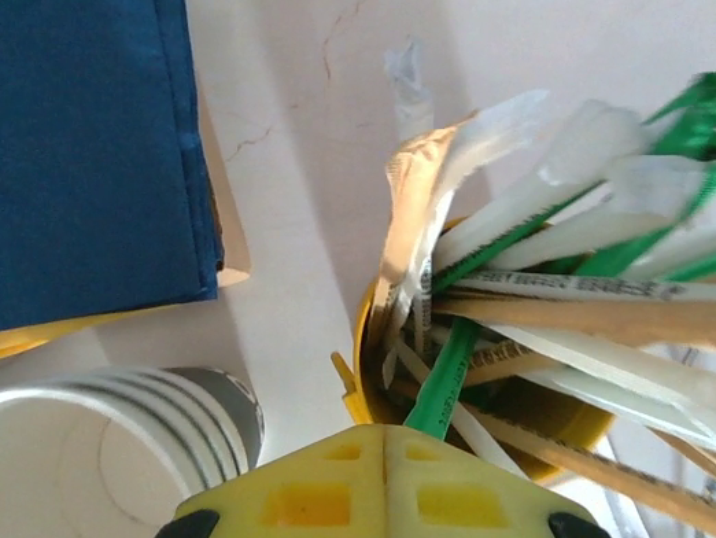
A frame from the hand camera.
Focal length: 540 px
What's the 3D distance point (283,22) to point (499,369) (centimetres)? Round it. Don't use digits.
twenty-three centimetres
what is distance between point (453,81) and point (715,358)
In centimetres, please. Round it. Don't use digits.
twenty-one centimetres
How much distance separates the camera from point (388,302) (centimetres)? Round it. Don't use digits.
eighteen centimetres
